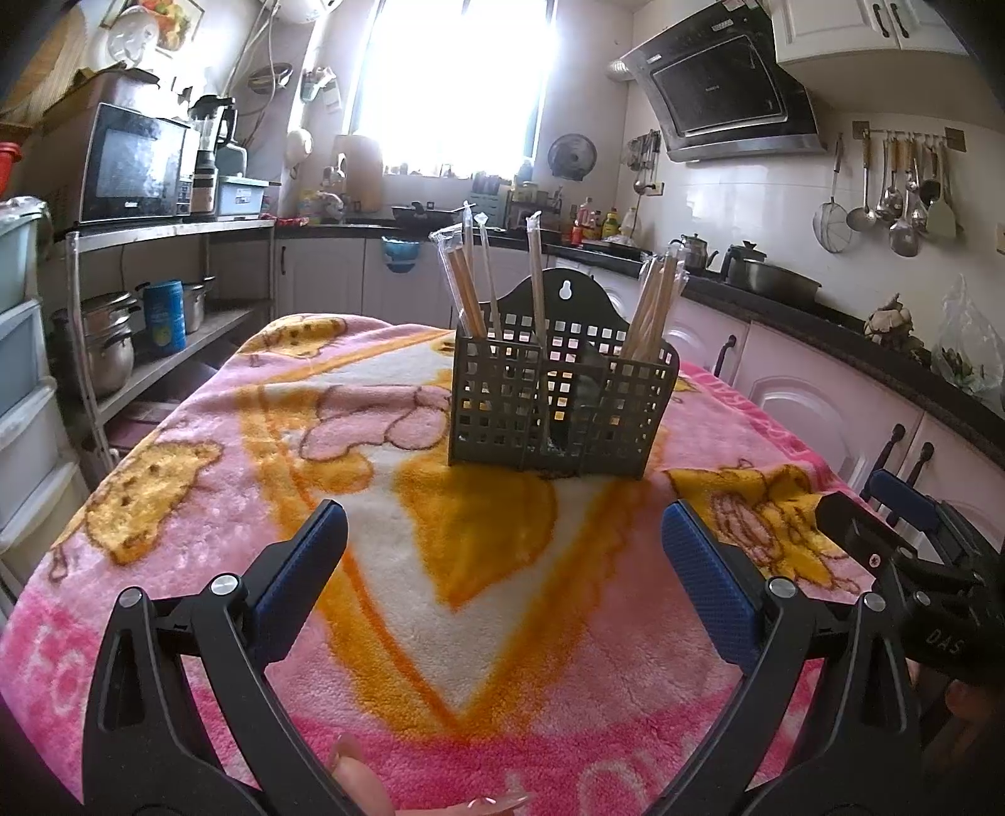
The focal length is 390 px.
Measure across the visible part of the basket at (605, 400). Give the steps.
Real size ≈ 17.7 cm
Edges: (556, 473), (574, 271)
Apparent size = √((574 − 556)² + (473 − 271)²) = 203 px
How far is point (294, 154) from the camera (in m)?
1.478
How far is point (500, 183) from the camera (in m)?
1.983
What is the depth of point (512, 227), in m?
2.003
